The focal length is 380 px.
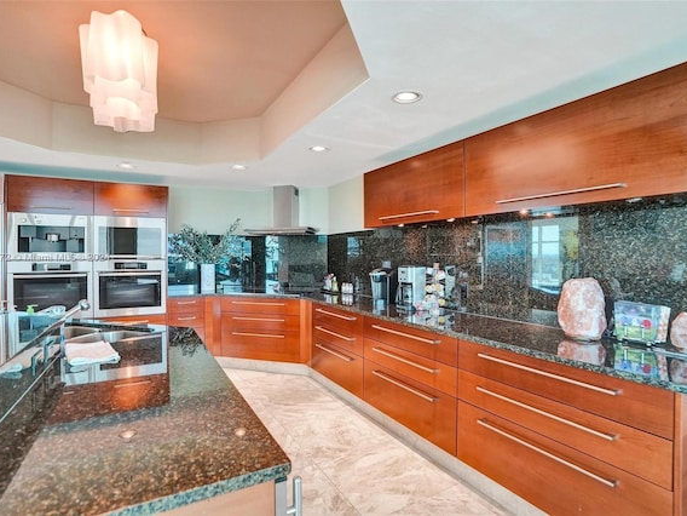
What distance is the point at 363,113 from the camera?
2080 mm

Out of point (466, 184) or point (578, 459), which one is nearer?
point (578, 459)

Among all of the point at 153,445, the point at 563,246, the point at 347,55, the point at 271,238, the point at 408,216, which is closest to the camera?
the point at 153,445

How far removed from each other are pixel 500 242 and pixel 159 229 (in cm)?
310

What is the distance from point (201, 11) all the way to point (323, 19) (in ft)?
1.84

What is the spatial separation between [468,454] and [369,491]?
0.55 m

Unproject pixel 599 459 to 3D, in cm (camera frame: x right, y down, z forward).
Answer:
(97, 77, 145)

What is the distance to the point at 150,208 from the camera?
3.69 m

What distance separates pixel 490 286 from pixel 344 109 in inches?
59.0

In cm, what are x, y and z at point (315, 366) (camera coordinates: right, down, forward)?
(-27, 103, 362)

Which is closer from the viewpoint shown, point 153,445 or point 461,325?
point 153,445

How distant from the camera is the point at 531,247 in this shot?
233cm

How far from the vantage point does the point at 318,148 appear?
2730mm

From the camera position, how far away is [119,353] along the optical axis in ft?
5.16

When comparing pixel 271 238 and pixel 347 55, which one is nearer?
pixel 347 55

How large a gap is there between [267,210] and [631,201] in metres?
3.63

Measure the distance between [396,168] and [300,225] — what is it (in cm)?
164

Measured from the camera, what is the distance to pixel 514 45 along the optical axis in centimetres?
143

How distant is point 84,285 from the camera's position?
3.42 m

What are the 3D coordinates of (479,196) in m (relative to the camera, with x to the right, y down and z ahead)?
(0.81, -0.36, 2.26)

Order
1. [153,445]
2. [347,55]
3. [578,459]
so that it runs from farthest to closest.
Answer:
1. [347,55]
2. [578,459]
3. [153,445]

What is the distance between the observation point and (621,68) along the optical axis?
1.59m

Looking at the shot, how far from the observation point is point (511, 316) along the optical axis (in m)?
2.42
